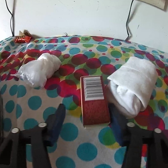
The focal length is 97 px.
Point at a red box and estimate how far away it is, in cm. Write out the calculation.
Location: (94, 100)
Endpoints: (81, 101), (106, 99)
Apparent size = sqrt((106 - 81)**2 + (101 - 99)**2) = 25 px
Physical size ~ 2.8 cm
Depth = focal length * physical size / apparent size = 97 * 2.8 / 25 = 10.9 cm
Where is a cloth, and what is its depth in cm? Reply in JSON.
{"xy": [35, 102], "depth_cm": 13.5}
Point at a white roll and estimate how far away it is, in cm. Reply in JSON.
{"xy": [132, 84], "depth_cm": 9.6}
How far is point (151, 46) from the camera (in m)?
0.210
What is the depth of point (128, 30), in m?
0.199
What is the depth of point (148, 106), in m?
0.122
